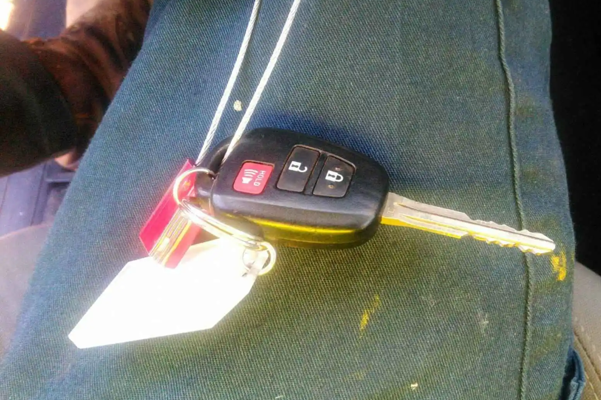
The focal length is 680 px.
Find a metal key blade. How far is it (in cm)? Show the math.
Pixel: (459, 225)
Opposite edges: (383, 208), (554, 247)
Size in the image = sqrt((554 - 383)**2 + (247 - 208)**2) = 175 px
Real size ~ 6.5 cm
Distance from the camera = focal length * real size / size in the image = 680 * 6.5 / 175 = 25.3 cm
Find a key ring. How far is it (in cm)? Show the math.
Pixel: (218, 224)
Opposite edges: (173, 182), (273, 266)
Size in the image = sqrt((273 - 173)**2 + (266 - 182)**2) = 131 px
Real size ~ 4.7 cm
Distance from the camera = focal length * real size / size in the image = 680 * 4.7 / 131 = 24.4 cm
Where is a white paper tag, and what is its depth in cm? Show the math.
Pixel: (167, 296)
Opposite edges: (69, 334), (258, 269)
Size in the image = sqrt((258 - 69)**2 + (334 - 269)**2) = 200 px
Real size ~ 7.4 cm
Distance from the camera = focal length * real size / size in the image = 680 * 7.4 / 200 = 25.2 cm
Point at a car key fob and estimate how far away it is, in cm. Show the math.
Pixel: (294, 189)
Opposite edges: (199, 174), (383, 204)
Size in the image = sqrt((383 - 199)**2 + (204 - 174)**2) = 186 px
Real size ~ 6.7 cm
Distance from the camera = focal length * real size / size in the image = 680 * 6.7 / 186 = 24.5 cm
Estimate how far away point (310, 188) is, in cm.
24.3
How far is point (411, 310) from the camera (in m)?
0.27
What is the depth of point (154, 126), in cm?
29.2
